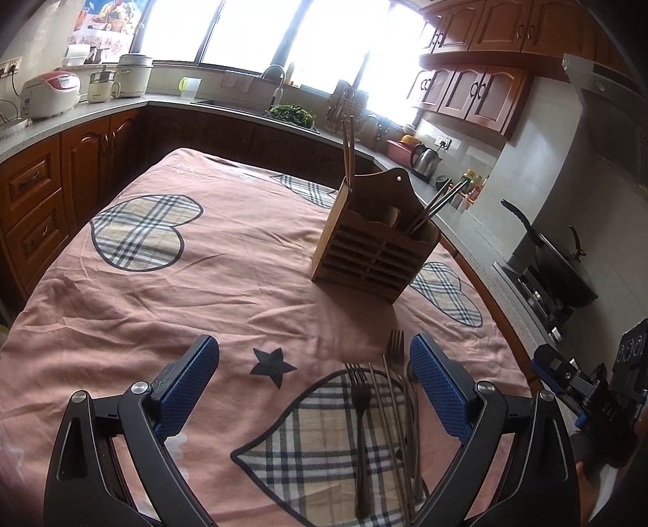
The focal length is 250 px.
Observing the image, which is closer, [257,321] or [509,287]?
[257,321]

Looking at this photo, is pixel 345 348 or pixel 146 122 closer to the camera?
pixel 345 348

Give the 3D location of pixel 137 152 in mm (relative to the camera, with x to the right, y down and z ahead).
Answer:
(-1063, -693, 1134)

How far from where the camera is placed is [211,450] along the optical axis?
0.144 meters

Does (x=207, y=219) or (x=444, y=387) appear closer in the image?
(x=444, y=387)

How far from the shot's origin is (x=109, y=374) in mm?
149

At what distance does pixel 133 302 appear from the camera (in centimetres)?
21.2

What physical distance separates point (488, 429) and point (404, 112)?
94.80 inches

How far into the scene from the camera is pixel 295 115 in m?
1.388

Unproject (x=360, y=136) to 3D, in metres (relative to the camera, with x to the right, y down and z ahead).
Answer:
(0.356, -0.958, 1.646)

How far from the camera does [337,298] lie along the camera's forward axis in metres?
0.346

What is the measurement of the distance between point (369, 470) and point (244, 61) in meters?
2.343

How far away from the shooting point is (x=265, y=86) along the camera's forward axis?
57.64 inches

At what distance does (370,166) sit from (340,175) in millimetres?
192

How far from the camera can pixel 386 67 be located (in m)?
1.586

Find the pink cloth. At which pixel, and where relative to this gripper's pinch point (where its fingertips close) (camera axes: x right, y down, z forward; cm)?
(227, 264), offset (-11.0, -3.7, 18.3)

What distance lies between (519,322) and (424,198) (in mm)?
696

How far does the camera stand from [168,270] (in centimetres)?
26.3
